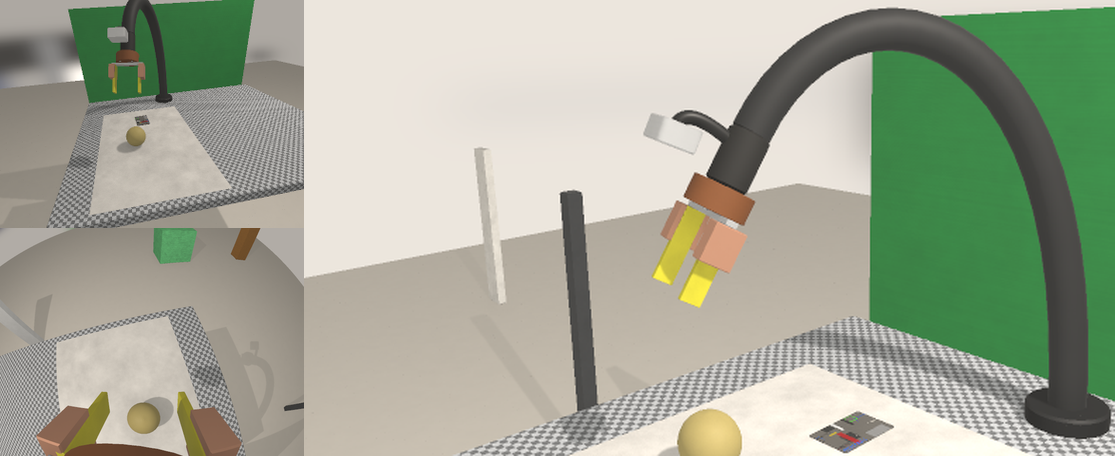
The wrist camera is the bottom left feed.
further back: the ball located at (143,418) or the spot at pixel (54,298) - the spot at pixel (54,298)
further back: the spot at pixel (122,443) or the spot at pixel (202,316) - the spot at pixel (202,316)
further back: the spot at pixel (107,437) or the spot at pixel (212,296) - the spot at pixel (212,296)
